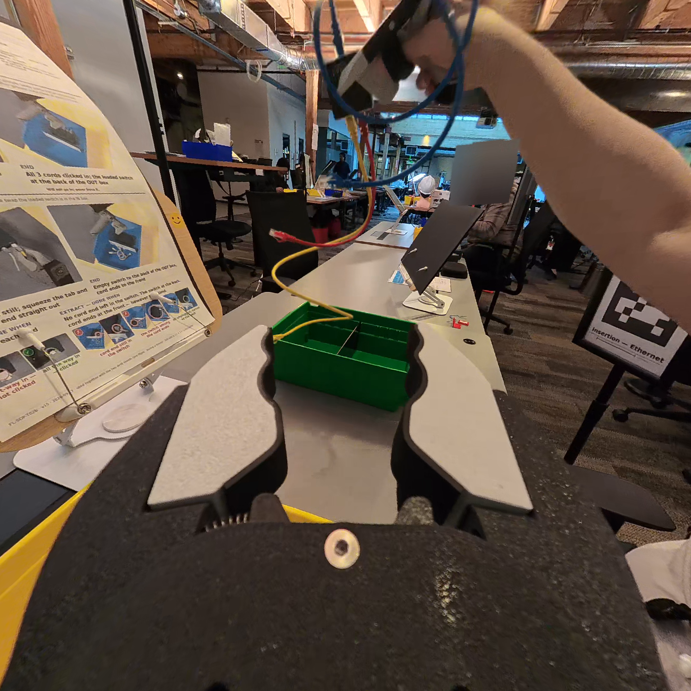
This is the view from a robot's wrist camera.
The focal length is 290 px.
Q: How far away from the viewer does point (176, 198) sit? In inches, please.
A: ~174.0 in
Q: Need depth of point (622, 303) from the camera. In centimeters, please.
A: ~73.8 cm
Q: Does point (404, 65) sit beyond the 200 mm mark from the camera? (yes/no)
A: Yes
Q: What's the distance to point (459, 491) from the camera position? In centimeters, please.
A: ~6.2 cm
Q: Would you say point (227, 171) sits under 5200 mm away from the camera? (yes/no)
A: Yes
